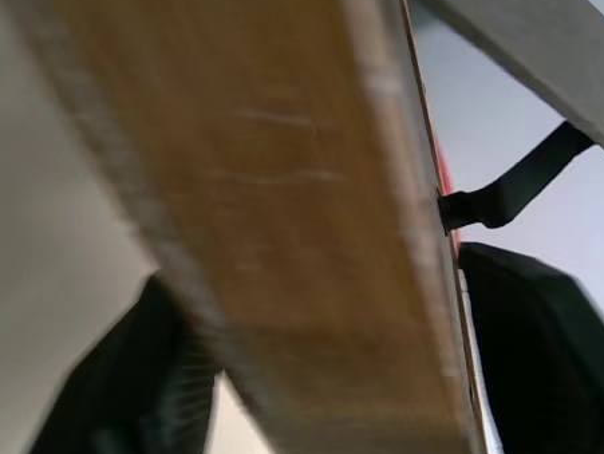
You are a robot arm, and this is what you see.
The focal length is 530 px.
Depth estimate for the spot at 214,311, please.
62 millimeters
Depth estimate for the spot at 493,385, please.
80 millimeters
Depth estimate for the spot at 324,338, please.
61 millimeters
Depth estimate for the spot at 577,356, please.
61 millimeters
